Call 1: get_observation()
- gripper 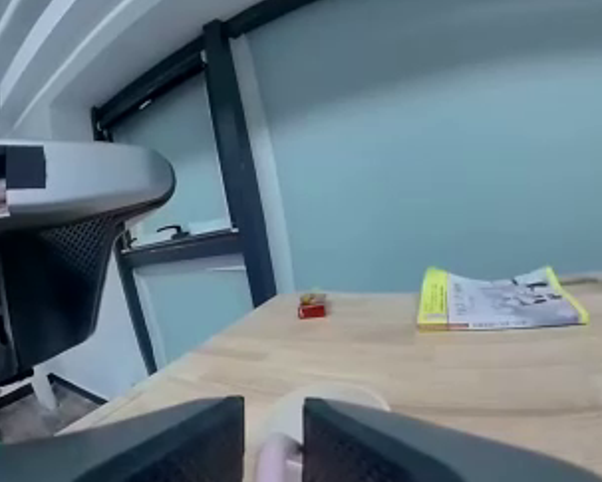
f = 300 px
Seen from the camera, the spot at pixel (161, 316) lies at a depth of 144.7 centimetres.
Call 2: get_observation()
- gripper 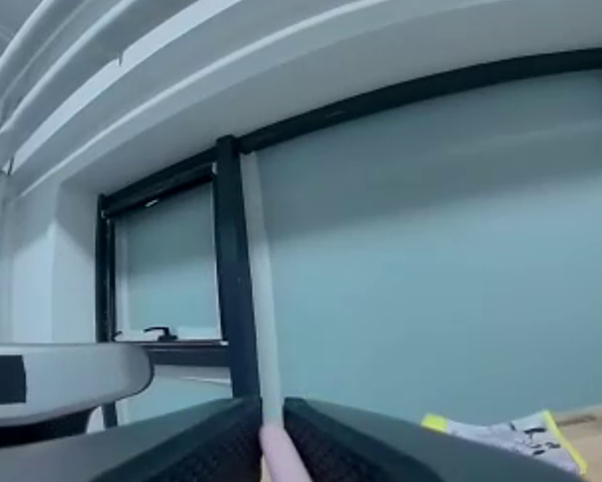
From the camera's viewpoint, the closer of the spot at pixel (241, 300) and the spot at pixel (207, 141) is the spot at pixel (241, 300).
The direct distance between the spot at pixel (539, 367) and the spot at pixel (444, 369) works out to 28.9 centimetres.
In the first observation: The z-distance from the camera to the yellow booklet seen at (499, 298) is 45.0 centimetres.
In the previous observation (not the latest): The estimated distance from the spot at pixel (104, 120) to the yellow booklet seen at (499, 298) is 177.4 centimetres.
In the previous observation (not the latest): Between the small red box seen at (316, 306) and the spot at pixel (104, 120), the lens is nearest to the small red box seen at (316, 306).
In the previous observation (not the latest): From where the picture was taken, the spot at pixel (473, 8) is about 72.0 centimetres away.
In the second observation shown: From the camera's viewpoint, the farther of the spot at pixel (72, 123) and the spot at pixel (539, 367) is the spot at pixel (72, 123).
